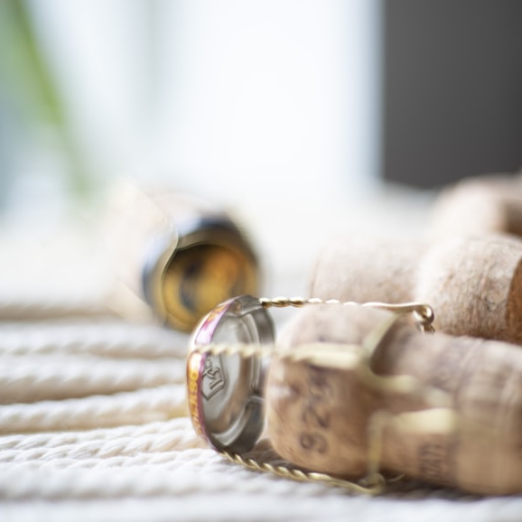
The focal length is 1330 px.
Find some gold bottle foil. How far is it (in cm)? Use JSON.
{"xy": [178, 253], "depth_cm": 27.8}
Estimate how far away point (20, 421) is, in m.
0.237
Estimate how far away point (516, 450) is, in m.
0.201
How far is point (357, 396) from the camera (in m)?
0.205
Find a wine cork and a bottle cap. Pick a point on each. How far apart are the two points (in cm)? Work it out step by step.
Wine cork: pixel (411, 419), depth ≈ 20.5 cm
Bottle cap: pixel (229, 375), depth ≈ 22.7 cm
Difference across the image ≈ 3.1 cm
Depth difference = 22.7 − 20.5 = 2.2 cm
Distance = √(difference across the image² + depth difference²) = √(3.1² + 2.2²) = 3.8 cm
